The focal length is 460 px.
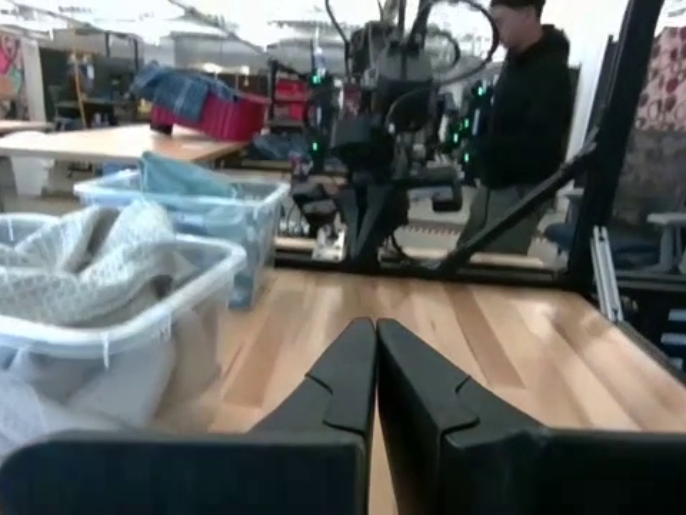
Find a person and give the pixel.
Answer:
(526, 102)

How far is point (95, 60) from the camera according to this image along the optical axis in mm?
4640

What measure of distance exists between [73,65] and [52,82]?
0.271 metres

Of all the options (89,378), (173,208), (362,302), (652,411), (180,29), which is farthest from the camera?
(180,29)

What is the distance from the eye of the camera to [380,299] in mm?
687

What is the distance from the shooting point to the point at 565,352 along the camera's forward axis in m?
0.569

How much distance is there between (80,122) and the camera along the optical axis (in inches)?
182.49

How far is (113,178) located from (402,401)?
0.696 m

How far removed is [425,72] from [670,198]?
2.846m

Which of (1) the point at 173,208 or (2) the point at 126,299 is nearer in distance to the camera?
(2) the point at 126,299

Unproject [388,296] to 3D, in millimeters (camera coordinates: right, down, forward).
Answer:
(67, 59, 701)

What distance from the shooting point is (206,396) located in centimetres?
37.9

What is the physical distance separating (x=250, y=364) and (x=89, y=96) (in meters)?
5.163

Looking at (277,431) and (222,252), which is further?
(222,252)

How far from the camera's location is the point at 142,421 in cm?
29.0

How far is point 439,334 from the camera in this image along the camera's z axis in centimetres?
59.2

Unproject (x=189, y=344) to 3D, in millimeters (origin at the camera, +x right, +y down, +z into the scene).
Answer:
(-108, 61, 322)

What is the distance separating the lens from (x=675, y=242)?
98.45 inches
